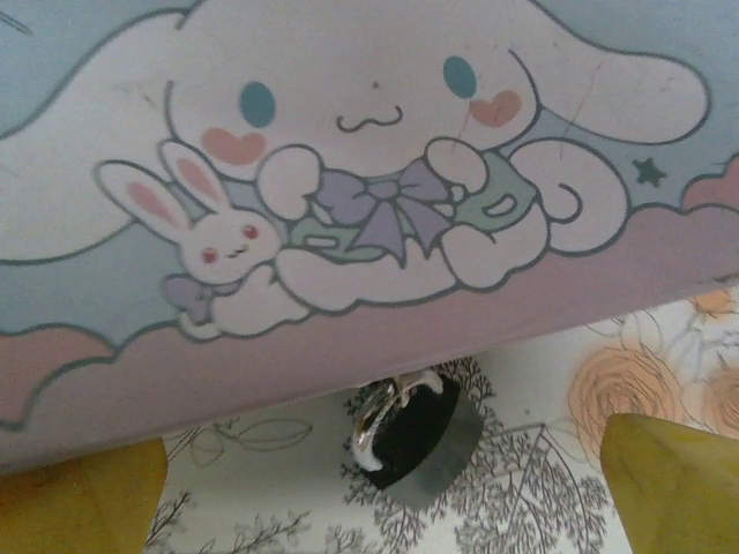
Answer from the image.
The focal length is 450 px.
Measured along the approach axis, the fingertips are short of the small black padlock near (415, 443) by one centimetre.
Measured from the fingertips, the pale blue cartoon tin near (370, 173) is six centimetres away.
